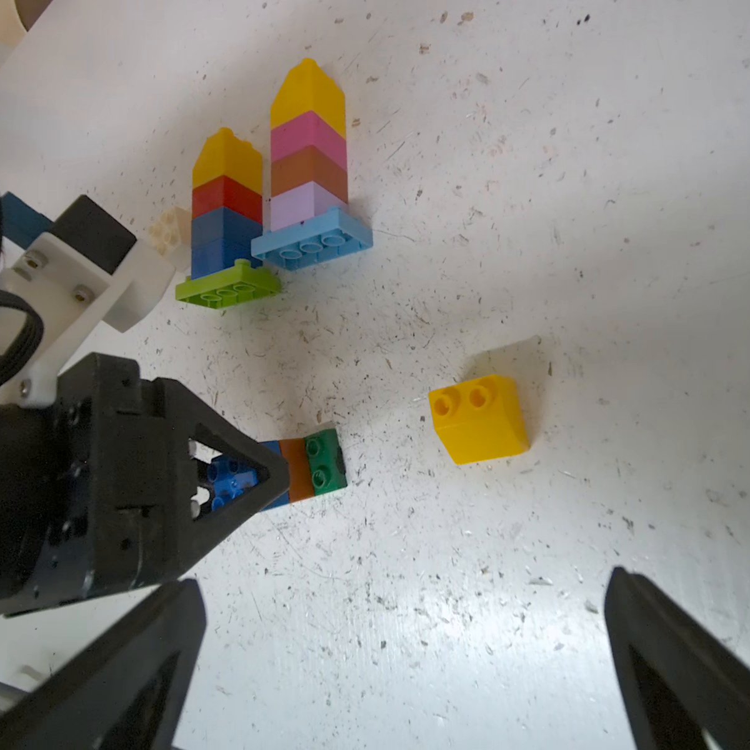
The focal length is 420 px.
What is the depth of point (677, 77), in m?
0.17
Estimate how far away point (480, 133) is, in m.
0.22
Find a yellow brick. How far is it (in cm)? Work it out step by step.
Pixel: (476, 407)
Opposite edges: (469, 381), (487, 459)
Span in pixels = √((487 - 469)² + (459 - 381)²) = 80 px
True span ≈ 3.5 cm
Depth = focal length · true span / span in pixels = 420 · 3.5 / 80 = 18.4 cm
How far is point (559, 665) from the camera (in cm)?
17.7
